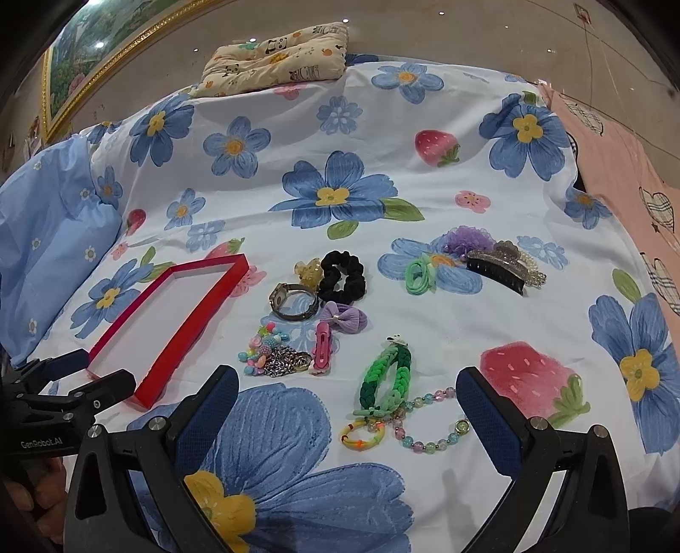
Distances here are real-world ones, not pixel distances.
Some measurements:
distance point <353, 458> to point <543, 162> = 67.7 cm
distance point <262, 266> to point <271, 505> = 34.5 cm
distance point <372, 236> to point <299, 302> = 18.2 cm
